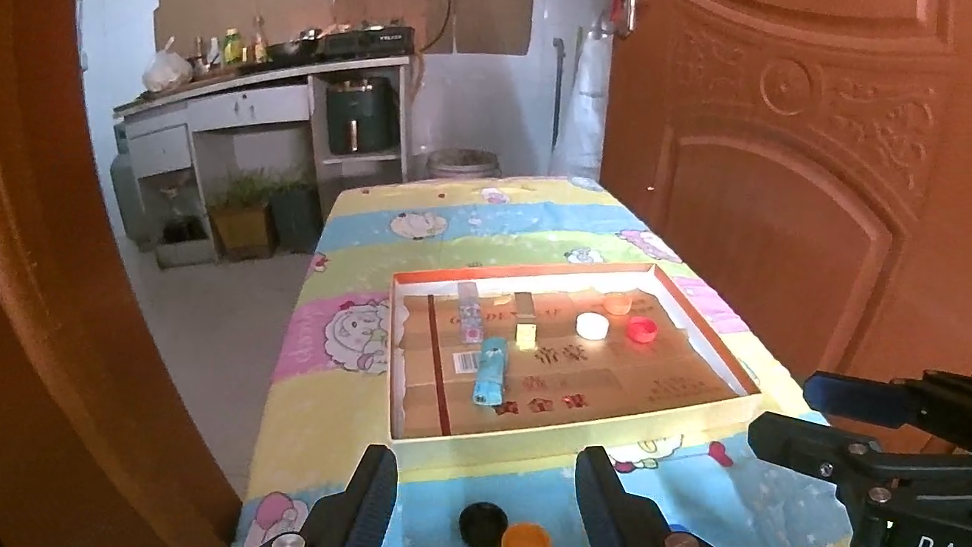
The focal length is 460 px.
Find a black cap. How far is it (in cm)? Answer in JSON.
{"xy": [483, 523], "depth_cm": 26.7}
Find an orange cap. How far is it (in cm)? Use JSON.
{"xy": [524, 543], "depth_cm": 25.6}
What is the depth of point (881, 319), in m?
0.46
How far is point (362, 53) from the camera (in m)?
1.26
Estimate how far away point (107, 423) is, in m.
0.15
